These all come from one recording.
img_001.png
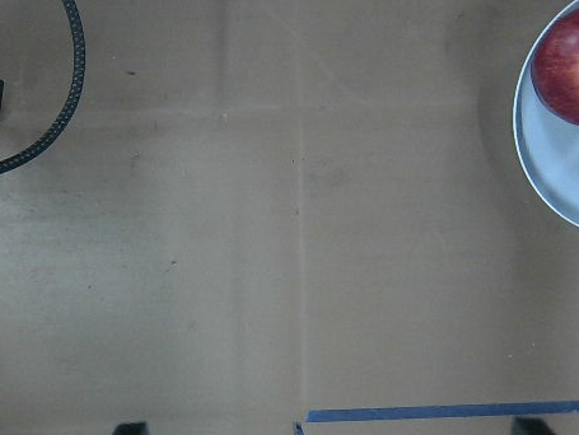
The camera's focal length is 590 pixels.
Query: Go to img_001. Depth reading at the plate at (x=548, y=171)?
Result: 44.5 cm
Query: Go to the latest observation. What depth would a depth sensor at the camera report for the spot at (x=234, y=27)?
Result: 42.6 cm
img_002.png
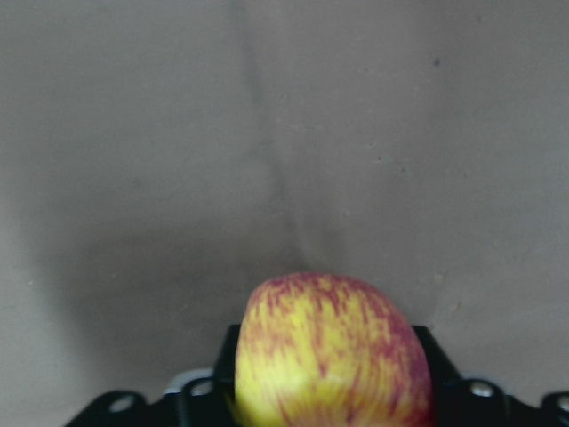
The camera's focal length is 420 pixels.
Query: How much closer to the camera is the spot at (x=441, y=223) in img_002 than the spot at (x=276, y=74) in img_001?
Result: 27.5 cm
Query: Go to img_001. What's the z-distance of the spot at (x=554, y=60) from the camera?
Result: 38.4 cm
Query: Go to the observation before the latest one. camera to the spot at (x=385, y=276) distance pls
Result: 45.9 cm
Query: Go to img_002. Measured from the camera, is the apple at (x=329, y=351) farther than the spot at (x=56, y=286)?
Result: nope
